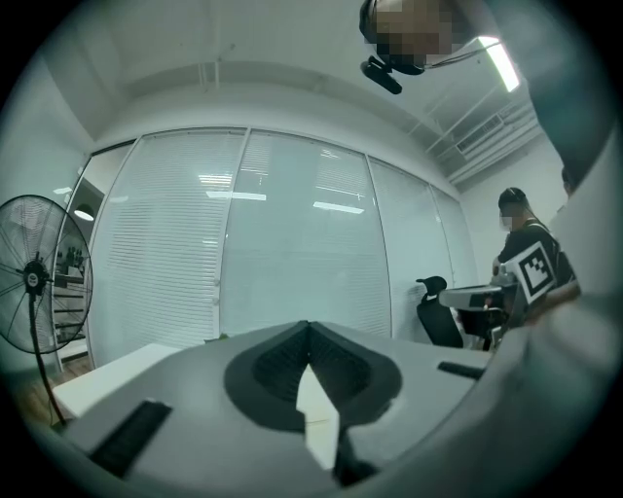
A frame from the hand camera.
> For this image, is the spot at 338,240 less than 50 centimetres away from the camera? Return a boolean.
False
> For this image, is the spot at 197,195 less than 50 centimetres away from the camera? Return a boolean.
False
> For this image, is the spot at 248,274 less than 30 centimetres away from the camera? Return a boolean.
False
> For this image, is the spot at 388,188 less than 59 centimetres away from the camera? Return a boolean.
False
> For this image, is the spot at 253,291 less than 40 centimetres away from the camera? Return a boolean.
False
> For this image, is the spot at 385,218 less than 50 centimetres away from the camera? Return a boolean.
False
